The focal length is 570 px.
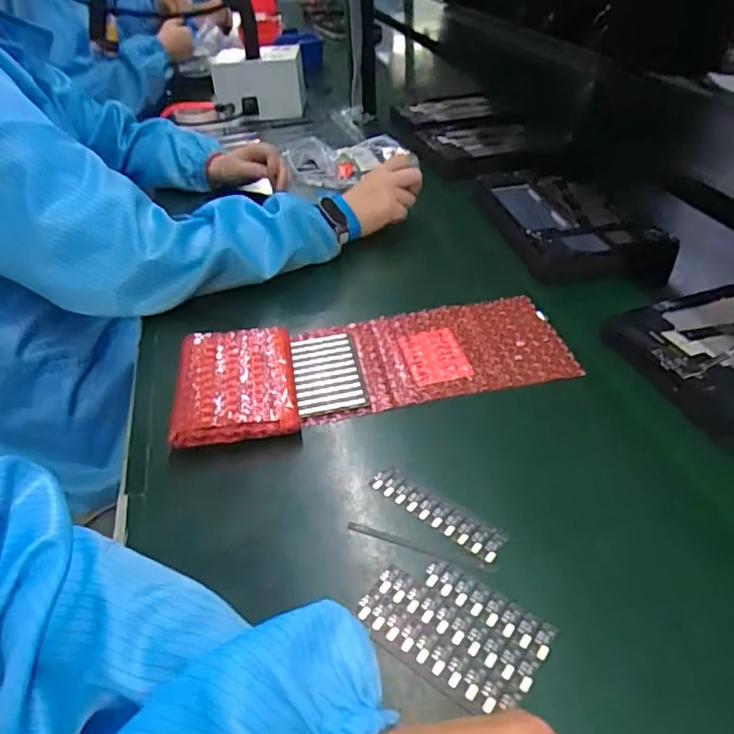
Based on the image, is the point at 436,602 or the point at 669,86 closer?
the point at 436,602

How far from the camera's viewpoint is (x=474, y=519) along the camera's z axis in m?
0.374

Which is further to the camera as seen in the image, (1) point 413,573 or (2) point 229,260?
(2) point 229,260

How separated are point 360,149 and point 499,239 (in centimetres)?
39.9

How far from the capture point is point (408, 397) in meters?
0.470

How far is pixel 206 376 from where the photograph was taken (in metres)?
0.469

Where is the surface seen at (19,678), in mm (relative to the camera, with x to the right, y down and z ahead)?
(-165, 148, 270)

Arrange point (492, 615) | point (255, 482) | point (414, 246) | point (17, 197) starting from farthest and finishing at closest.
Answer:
point (414, 246), point (17, 197), point (255, 482), point (492, 615)

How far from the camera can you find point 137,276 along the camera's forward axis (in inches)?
22.39

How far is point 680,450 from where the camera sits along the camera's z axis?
1.376ft

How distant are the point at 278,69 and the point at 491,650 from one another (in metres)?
1.099

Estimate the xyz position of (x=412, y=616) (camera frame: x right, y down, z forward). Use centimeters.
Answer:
(2.6, 14.4, 32.8)

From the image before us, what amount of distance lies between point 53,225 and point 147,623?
1.348 ft

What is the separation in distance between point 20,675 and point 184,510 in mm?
143

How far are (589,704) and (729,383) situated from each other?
27.0 cm

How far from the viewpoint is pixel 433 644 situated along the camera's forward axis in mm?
316

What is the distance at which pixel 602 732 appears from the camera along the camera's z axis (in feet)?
0.932

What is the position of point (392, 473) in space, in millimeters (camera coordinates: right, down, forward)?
(18, 77, 408)

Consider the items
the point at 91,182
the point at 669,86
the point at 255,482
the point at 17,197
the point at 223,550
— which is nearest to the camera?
the point at 223,550

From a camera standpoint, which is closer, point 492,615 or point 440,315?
point 492,615

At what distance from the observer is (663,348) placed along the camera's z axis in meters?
0.467

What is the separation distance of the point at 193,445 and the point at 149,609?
0.178m

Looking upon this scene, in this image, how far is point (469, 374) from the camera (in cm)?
48.3
